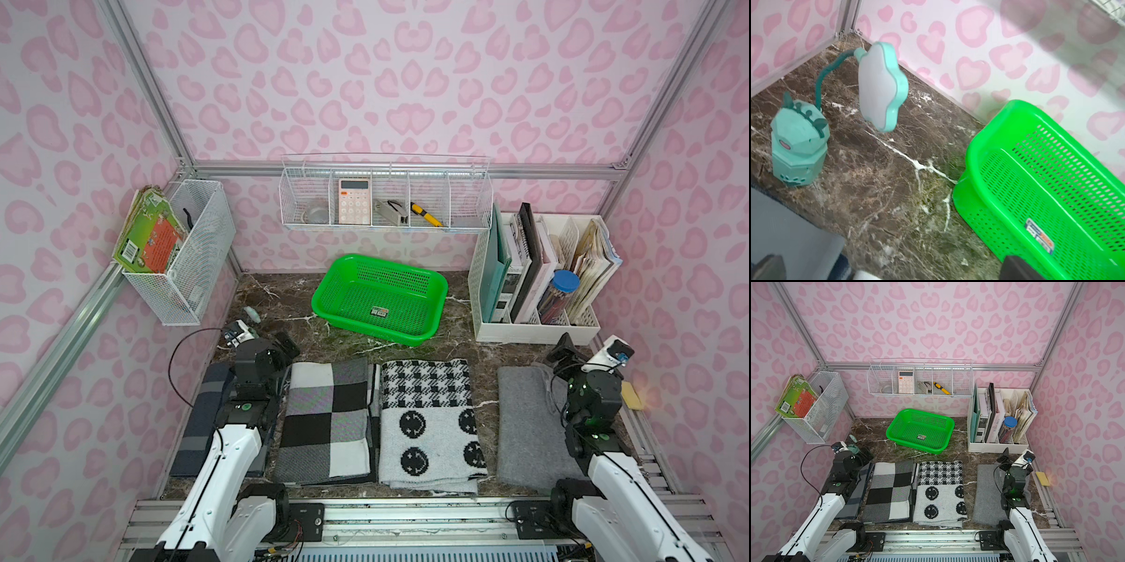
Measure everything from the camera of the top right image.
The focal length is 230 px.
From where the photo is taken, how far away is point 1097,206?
47.8cm

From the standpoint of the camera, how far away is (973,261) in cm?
33.3

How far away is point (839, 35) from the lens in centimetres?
45.8

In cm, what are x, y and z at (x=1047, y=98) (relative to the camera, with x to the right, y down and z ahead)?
(20.8, -7.7, 50.2)

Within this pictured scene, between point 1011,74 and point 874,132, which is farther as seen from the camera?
point 1011,74

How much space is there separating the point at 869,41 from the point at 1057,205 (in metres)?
0.498

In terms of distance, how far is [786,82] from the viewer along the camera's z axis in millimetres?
329

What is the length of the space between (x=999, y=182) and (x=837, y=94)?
1.047ft

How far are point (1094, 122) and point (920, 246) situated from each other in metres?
0.417

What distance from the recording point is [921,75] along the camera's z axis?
525 mm

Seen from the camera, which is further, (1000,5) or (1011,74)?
(1011,74)

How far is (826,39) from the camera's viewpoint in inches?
17.03

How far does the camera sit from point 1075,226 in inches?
19.28

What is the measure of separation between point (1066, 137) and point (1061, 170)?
0.061 m

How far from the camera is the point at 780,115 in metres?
0.202

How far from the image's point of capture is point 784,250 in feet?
0.659

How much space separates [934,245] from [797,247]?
6.85 inches

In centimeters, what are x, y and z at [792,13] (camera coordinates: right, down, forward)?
(-25.1, -20.7, 35.5)

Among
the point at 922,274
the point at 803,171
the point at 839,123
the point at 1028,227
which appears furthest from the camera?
the point at 1028,227

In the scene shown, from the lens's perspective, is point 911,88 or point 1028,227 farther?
point 911,88

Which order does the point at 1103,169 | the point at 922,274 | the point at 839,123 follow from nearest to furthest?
the point at 922,274 → the point at 839,123 → the point at 1103,169

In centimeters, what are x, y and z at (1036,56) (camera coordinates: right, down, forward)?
(17.3, -14.3, 45.9)

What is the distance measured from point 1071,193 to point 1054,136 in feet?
0.362
